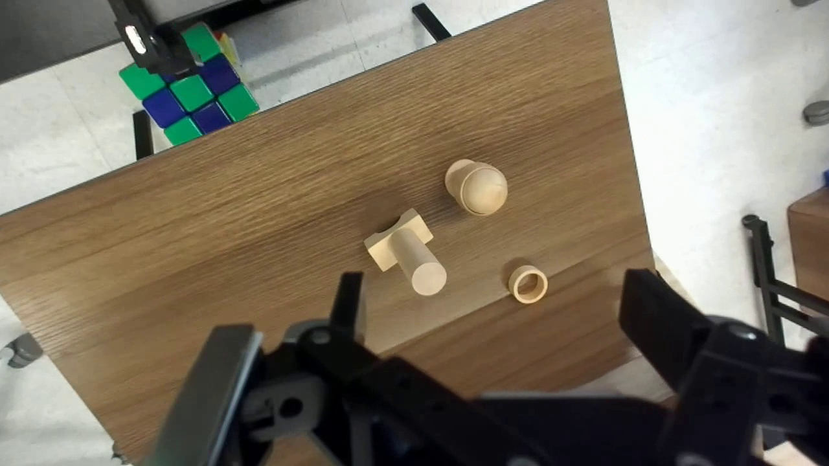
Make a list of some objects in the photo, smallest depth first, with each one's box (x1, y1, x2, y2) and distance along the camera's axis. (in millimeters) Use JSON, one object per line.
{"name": "wooden cylinder", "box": [389, 228, 447, 296], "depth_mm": 390}
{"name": "wooden ring", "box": [508, 265, 548, 304], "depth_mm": 534}
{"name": "green blue puzzle cube", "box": [119, 23, 259, 145], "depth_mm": 939}

